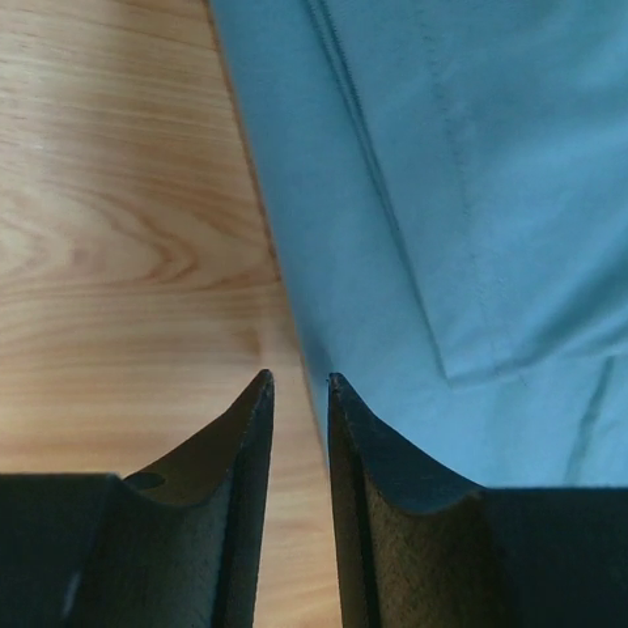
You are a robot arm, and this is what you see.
### Distance of the fabric at (565, 306) from the gripper fingertips (centimetres)?
Approximately 9.9 centimeters

